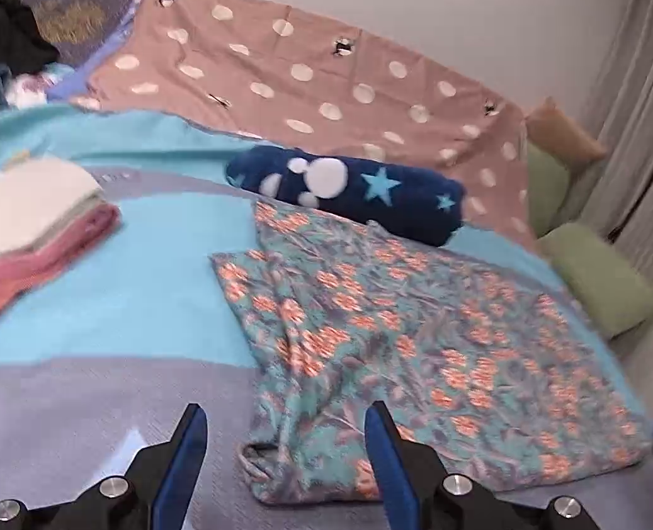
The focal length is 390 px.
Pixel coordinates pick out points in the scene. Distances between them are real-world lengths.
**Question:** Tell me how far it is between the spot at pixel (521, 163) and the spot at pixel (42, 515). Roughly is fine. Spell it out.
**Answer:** sixty-two inches

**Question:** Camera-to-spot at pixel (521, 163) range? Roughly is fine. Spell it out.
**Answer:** fifty-two inches

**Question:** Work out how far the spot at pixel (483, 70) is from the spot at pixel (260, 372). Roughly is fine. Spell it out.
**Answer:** sixty-one inches

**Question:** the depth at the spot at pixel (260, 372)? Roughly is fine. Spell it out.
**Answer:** eight inches

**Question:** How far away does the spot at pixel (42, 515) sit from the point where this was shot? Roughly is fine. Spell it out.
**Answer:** two inches

